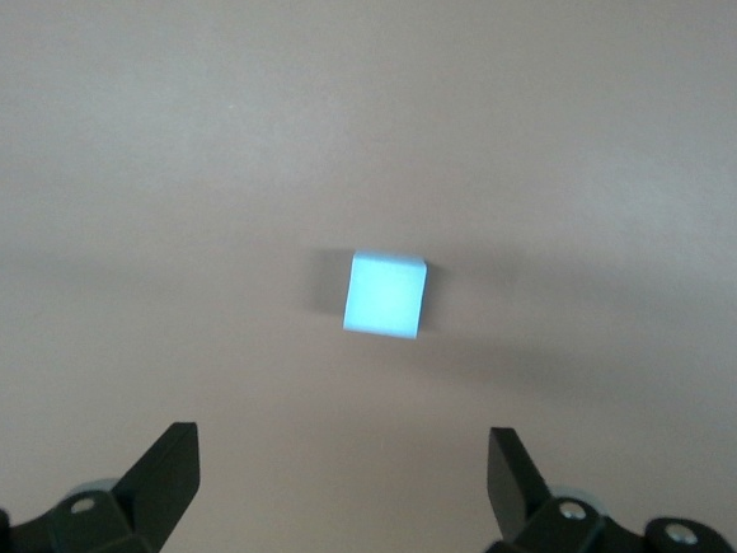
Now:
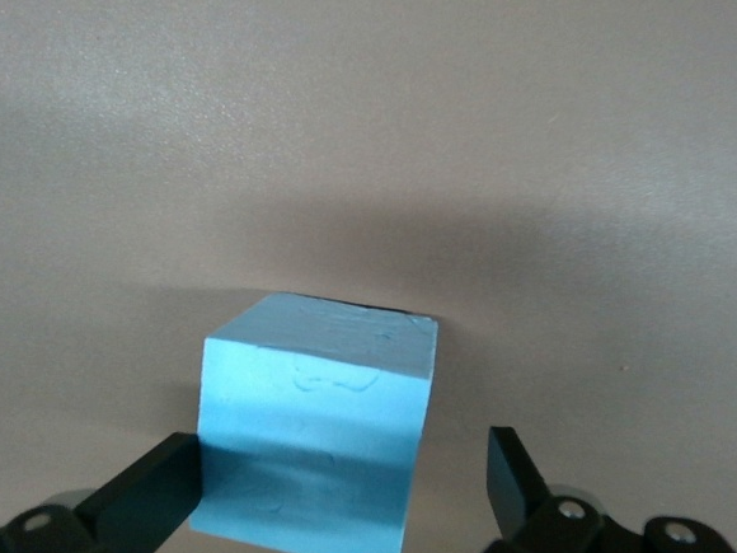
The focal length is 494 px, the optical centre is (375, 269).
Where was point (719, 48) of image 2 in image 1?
[535, 150]
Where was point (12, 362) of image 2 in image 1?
[249, 282]
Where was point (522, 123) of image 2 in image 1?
[454, 182]
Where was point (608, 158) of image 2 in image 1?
[491, 195]
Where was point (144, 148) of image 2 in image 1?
[304, 196]
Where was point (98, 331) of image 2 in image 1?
[284, 269]
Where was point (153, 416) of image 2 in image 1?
[304, 305]
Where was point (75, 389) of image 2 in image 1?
[273, 294]
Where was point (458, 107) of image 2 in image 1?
[428, 177]
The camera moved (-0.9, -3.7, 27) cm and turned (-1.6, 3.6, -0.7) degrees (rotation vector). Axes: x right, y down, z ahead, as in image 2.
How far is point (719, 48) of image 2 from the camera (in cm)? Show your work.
Same point in image 1: (535, 150)
Lens distortion: small
Without the rotation = (535, 150) rotated by (1.6, -3.6, 0.7) degrees = (504, 139)
Disparity in x = 504 - 719 = -215 px
Pixels from centre = 504 - 375 = 129 px
Depth = (focal length · move right - pixels from centre · move ahead) / disparity = (494 · (-0.9) - 129 · 27) / (-215) = (-444.6 - 3483) / (-215) = -3927.6 / (-215) = 18.3 cm
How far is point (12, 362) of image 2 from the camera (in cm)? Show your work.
Same point in image 1: (249, 282)
Lens distortion: small
Without the rotation = (249, 282) rotated by (1.6, -3.6, 0.7) degrees = (215, 267)
Disparity in x = 215 - 12 = 203 px
Pixels from centre = 215 - 375 = -160 px
Depth = (focal length · move right - pixels from centre · move ahead) / disparity = (494 · (-0.9) - (-160) · 27) / 203 = (-444.6 - (-4320)) / 203 = 3875.4 / 203 = 19.1 cm
